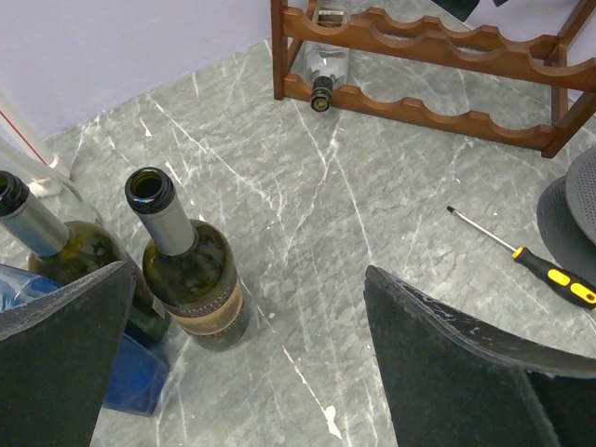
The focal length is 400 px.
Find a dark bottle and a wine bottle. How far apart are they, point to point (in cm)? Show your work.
Dark bottle: pixel (74, 247), depth ≈ 30.5 cm
Wine bottle: pixel (192, 279), depth ≈ 31.2 cm
Difference in the image plane ≈ 9.2 cm
Depth difference = 31.2 - 30.5 = 0.7 cm
Distance = √(difference in the image plane² + depth difference²) = √(9.2² + 0.7²) = 9.2 cm
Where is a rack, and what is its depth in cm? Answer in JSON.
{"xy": [530, 60], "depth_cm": 47.4}
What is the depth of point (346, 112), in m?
0.65
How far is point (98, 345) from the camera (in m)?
0.12
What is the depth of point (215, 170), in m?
0.60
